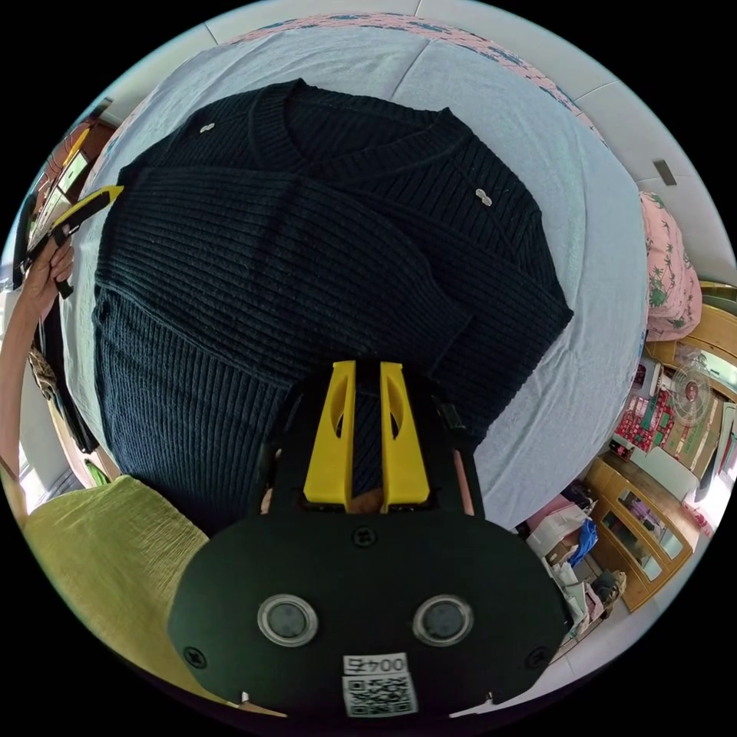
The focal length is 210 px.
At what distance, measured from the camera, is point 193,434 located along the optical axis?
213 mm

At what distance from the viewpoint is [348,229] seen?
0.492 ft

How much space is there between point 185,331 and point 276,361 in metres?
0.108

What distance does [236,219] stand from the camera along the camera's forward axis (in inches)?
5.48

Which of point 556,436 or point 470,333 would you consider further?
point 556,436

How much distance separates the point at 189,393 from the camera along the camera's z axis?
0.197 metres

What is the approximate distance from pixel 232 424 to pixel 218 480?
0.365 ft

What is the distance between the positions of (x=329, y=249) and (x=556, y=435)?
410 millimetres

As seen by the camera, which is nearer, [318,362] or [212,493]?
[318,362]

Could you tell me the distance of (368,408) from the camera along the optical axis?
0.699 feet

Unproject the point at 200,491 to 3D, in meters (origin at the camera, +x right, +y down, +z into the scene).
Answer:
(-0.267, 0.187, 0.241)

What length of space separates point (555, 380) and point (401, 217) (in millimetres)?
281

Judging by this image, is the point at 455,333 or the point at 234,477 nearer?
the point at 455,333

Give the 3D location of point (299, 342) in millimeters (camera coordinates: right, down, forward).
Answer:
(-62, -26, 179)

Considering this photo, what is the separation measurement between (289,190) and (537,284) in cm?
25.8

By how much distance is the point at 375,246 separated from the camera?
6.15 inches

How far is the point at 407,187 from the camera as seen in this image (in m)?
0.154

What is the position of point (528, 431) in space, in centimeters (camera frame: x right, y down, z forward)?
(22.8, 8.3, 24.9)

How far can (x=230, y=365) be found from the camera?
0.633ft

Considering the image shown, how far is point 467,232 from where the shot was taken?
0.168 m

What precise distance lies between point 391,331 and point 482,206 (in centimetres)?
16.8
